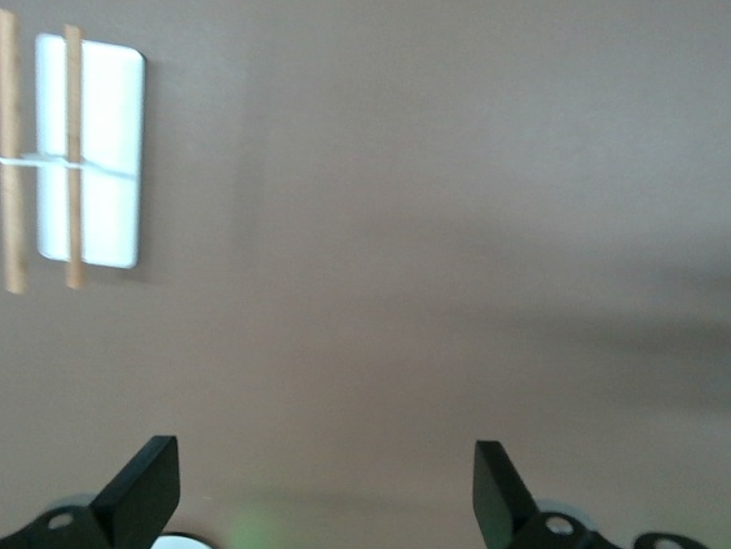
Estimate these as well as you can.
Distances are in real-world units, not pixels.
How far is point <456, 246> to point <181, 121>? Round it.
approximately 35 centimeters
If I drew a straight line from point <42, 519> to point <412, 405>, how long would it be? Round it.
approximately 59 centimeters
Along the viewing direction, how far away is point <412, 405>? Round it.
approximately 67 centimeters
Given point <181, 121> and point <42, 519>, return the one closer to the camera.
point <42, 519>
What's the camera depth reading for point <456, 246>? Round it.
approximately 62 centimeters
How far are point <676, 266> and point <687, 416> from each other? Round it.
approximately 22 centimeters
